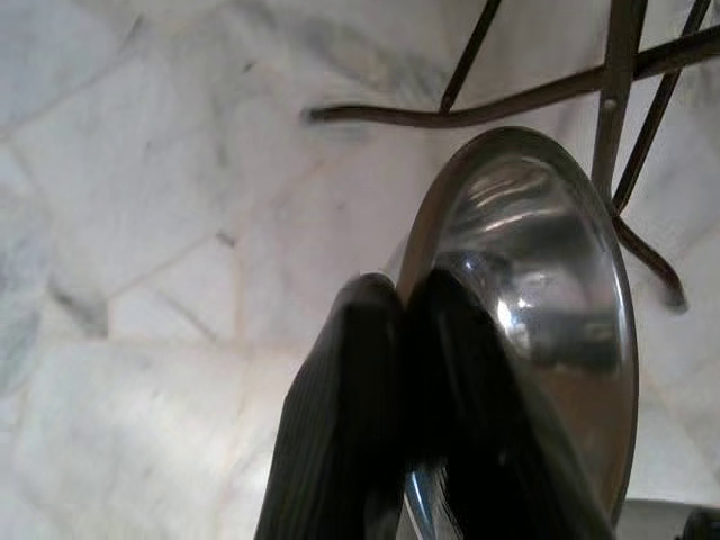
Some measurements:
Depth reading at pixel <410, 275>?

0.090 m.

camera to pixel <506, 155> distance pls

0.133 m.

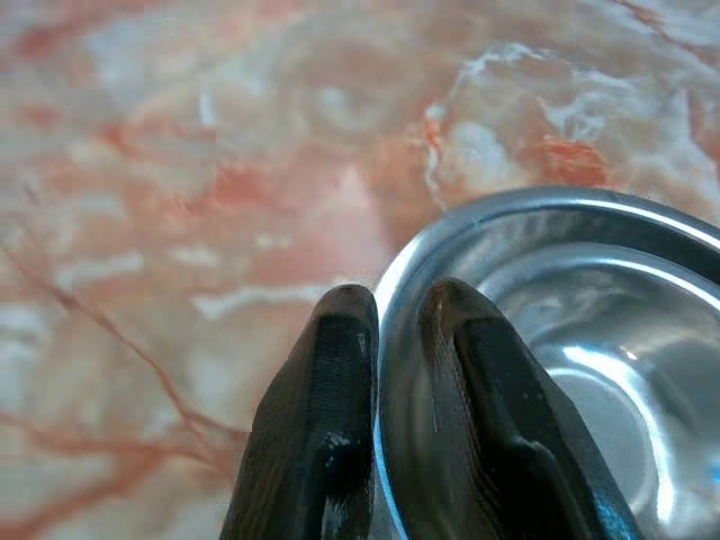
Depth reading at pixel <60, 444>?

0.160 m.

camera to pixel <567, 32> distance pls

0.345 m.

